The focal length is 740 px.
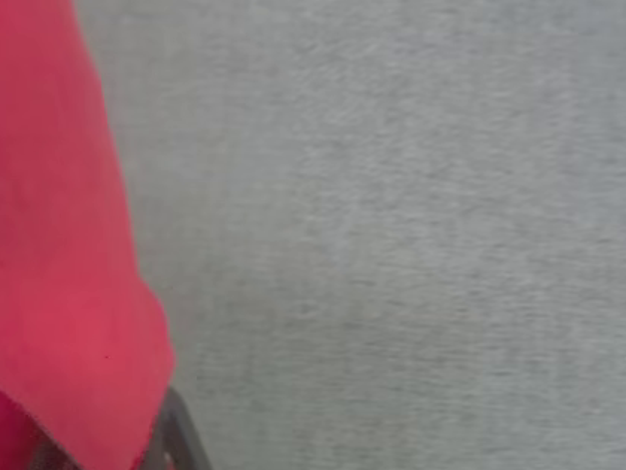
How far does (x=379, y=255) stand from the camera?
20.6 centimetres

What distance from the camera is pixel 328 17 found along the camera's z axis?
0.221 m

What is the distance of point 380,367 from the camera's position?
0.648ft

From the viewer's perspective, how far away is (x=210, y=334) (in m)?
0.183

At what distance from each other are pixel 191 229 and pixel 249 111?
38 mm

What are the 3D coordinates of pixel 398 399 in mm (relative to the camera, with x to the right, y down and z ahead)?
(21, 42, 197)

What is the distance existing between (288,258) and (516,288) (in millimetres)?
64

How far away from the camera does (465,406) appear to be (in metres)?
0.204

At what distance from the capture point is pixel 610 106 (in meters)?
0.248

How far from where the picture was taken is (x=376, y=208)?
0.686 ft

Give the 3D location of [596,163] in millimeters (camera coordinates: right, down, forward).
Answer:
(78, -20, 240)

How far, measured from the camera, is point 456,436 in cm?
20.1

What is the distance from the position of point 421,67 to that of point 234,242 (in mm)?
78

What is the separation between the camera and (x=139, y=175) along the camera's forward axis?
18.5 cm

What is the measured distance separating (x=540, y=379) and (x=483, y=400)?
0.057ft

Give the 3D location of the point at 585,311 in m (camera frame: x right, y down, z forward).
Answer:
(0.071, 0.021, 0.224)

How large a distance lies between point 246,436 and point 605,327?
105 millimetres

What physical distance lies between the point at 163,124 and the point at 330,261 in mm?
56

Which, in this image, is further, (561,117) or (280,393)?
(561,117)
